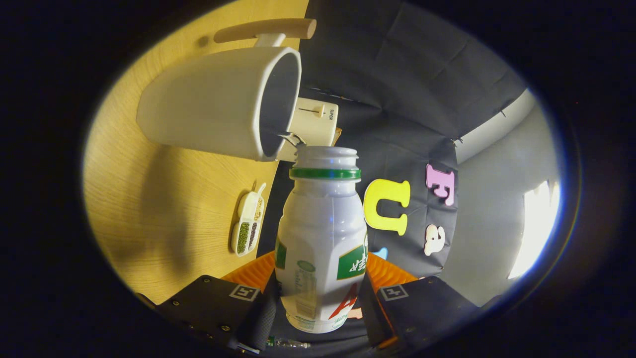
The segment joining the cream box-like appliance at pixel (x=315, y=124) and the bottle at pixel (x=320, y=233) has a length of 37.8cm.
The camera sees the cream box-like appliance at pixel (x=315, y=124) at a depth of 39.4cm.
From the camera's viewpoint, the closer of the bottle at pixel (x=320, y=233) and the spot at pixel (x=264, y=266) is the bottle at pixel (x=320, y=233).
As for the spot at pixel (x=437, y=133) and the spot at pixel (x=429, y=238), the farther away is the spot at pixel (x=437, y=133).
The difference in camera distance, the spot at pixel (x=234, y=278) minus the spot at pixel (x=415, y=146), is -95.4cm.
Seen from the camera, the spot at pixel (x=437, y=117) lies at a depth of 100.8cm.
